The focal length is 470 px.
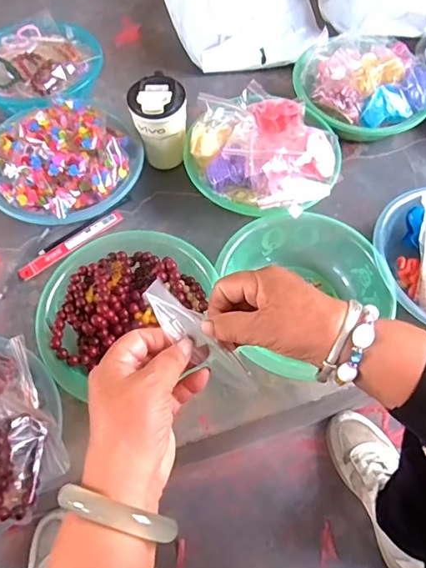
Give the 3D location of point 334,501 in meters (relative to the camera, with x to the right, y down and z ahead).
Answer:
(0.189, 0.338, 0.747)

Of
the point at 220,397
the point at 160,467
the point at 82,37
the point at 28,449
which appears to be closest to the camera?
the point at 160,467

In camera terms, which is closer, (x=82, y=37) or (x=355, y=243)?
(x=355, y=243)

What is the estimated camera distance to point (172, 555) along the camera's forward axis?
71.3 centimetres

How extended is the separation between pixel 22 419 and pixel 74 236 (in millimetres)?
304

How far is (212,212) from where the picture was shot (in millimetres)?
763

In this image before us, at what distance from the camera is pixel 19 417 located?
530 mm

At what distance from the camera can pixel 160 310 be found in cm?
36.1

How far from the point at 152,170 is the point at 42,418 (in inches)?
17.20

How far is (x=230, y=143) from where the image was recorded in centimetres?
70.4

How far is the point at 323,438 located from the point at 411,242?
13.58 inches

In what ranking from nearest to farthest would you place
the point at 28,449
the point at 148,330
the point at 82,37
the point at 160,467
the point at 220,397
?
1. the point at 160,467
2. the point at 148,330
3. the point at 28,449
4. the point at 220,397
5. the point at 82,37

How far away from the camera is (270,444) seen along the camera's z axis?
0.782 meters

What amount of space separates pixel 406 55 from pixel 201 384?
751 millimetres

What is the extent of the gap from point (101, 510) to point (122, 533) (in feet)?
0.056

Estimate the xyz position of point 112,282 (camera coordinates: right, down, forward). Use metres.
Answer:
(-0.136, -0.003, 0.640)

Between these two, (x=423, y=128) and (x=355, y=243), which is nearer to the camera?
(x=355, y=243)

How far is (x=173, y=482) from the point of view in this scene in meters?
0.746

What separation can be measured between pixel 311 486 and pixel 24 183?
633 mm

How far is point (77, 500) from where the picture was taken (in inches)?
11.03

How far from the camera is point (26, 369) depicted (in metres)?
0.574

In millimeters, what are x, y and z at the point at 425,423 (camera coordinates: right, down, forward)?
(140, 92, 315)

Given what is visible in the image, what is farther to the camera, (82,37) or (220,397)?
(82,37)
